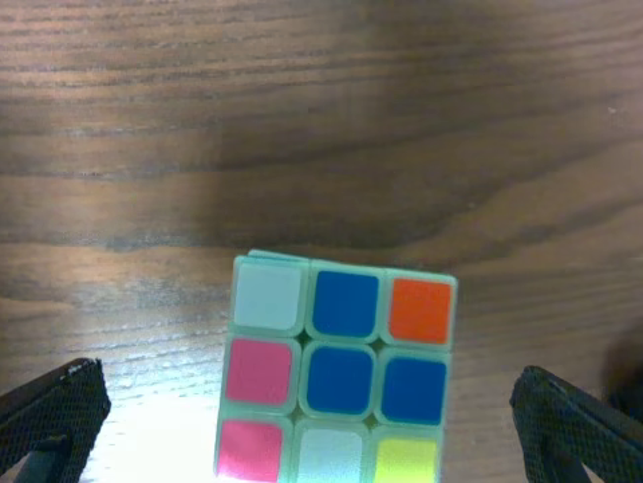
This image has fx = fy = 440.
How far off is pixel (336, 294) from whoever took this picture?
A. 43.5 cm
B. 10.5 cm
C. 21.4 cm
B
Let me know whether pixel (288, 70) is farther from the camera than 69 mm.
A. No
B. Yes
B
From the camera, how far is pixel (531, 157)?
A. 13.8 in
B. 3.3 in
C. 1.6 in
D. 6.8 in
D
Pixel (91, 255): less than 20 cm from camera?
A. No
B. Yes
B
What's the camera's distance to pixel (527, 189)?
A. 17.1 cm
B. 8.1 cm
A
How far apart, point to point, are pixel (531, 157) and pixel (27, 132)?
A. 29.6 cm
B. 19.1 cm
B
